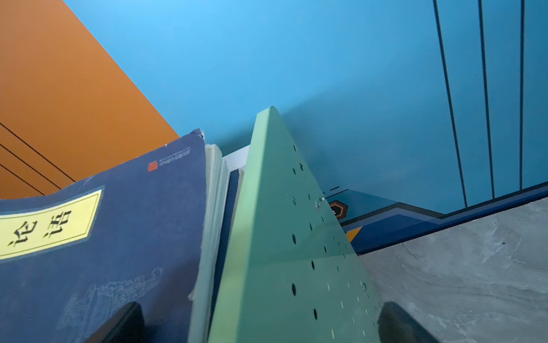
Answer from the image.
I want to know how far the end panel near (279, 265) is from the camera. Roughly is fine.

13 centimetres

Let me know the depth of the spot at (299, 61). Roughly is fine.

29 centimetres

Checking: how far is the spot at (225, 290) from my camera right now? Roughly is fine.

10 centimetres

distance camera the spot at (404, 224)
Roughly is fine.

45 centimetres

